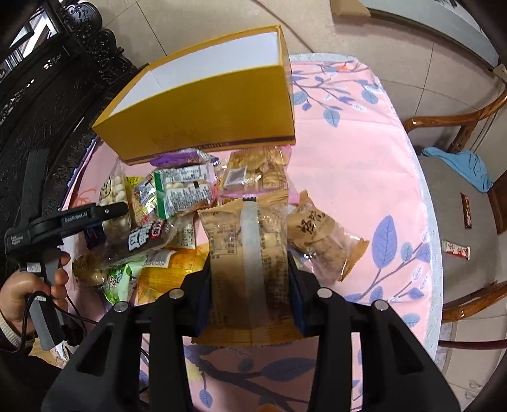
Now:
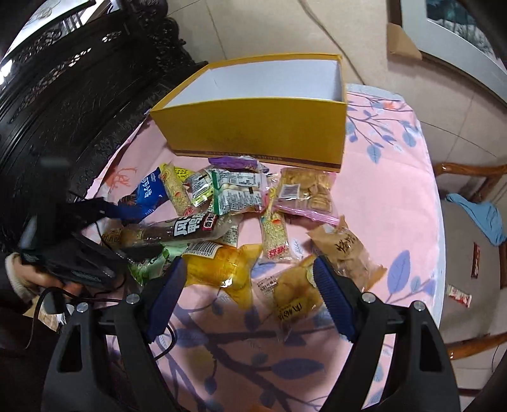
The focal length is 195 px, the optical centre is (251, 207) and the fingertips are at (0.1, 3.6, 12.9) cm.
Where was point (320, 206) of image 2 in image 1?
[273, 185]
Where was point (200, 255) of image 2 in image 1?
[155, 266]
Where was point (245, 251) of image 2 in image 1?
[202, 252]
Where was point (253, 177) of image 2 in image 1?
[198, 170]
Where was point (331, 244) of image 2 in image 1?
[293, 227]
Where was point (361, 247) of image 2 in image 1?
[332, 223]
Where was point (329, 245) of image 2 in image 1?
[291, 228]
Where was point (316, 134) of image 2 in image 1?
[258, 107]
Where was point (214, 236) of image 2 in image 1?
[164, 242]
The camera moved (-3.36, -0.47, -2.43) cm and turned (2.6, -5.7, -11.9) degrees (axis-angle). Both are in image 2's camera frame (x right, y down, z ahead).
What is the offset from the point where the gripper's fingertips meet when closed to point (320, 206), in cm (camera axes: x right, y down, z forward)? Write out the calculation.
Same point in image 1: (273, 185)
Lens distortion: too large to triangulate
Depth by eye ≈ 20.7 cm
Right of the camera ≈ 7.6 cm
Down from the camera ≈ -0.2 cm
From the fingertips = (right, down, depth) - fingertips = (7.6, -0.2, 20.7) - (0.1, 3.6, 12.9) = (7.5, -3.8, 7.8) cm
Between the fingers? no
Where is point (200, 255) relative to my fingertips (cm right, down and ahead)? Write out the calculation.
Same point in image 1: (155, 266)
Lens distortion: too large to triangulate
Depth by eye ≈ 20.4 cm
Right of the camera ≈ -5.6 cm
Down from the camera ≈ 5.2 cm
From the fingertips = (right, down, depth) - fingertips = (-5.6, 5.2, 20.4) - (0.1, 3.6, 12.9) = (-5.7, 1.6, 7.5) cm
Between the fingers? no
